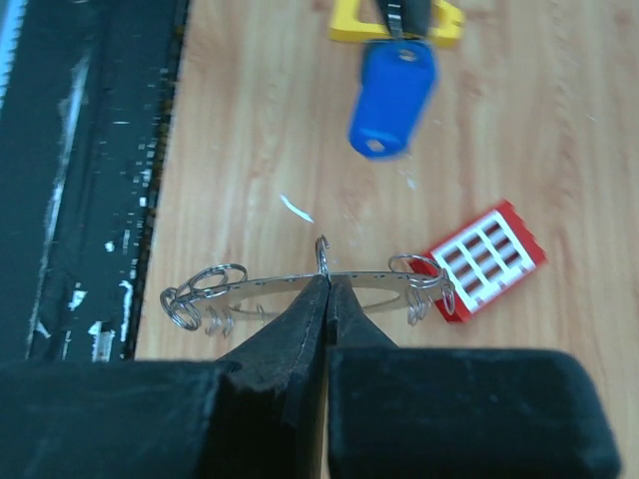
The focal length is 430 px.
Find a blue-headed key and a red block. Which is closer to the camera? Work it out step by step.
Blue-headed key: at (399, 62), depth ≈ 12.6 cm
Red block: at (490, 253), depth ≈ 35.1 cm
Comparison: 12.6 < 35.1
Closer: blue-headed key
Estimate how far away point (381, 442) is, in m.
0.030
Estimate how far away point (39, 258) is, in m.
0.318
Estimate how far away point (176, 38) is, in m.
0.381
